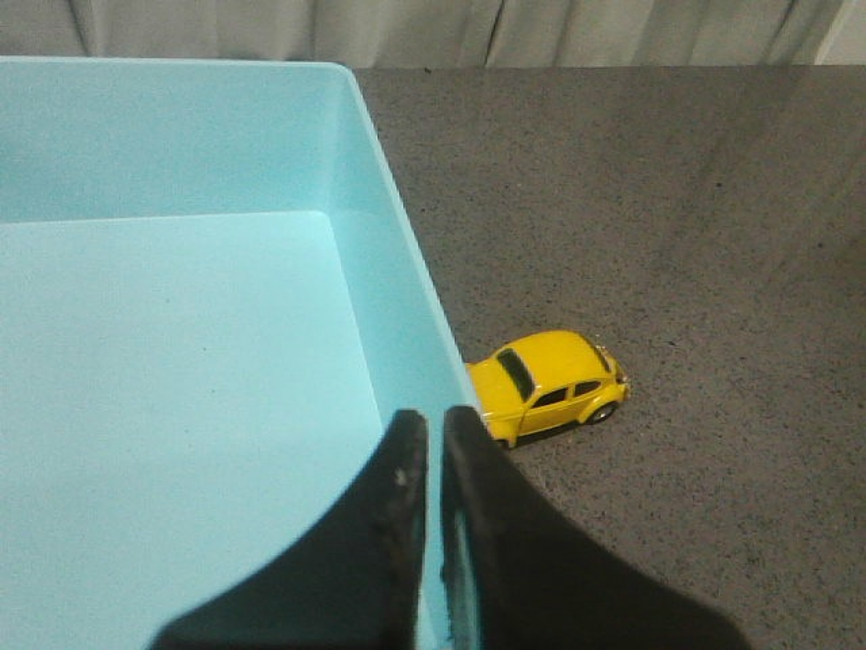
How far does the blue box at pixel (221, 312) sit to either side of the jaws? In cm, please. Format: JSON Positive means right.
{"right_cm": -11.3}

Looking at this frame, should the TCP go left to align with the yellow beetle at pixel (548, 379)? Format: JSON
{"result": false}

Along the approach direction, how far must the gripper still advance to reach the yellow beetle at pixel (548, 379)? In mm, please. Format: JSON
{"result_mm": 190}

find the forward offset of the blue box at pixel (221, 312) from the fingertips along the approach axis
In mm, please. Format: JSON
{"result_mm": 244}

